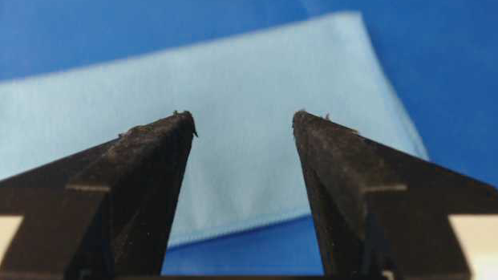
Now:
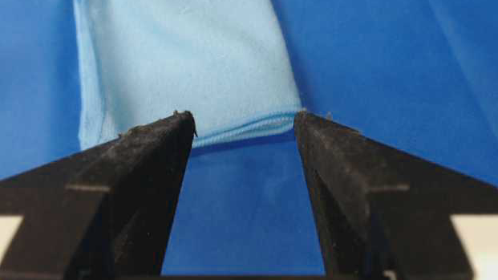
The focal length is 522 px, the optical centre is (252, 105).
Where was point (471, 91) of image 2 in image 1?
hidden
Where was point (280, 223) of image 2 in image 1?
out of view
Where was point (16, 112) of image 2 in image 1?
out of view
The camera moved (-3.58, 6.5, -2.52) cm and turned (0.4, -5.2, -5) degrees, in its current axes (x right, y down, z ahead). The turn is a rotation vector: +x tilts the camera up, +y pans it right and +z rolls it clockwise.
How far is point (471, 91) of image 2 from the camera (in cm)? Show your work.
Same point in image 1: hidden, so can't triangulate
Estimated depth ≈ 35.4 cm
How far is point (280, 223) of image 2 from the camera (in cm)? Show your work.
Same point in image 1: out of view, so can't triangulate
Estimated depth ≈ 30.6 cm
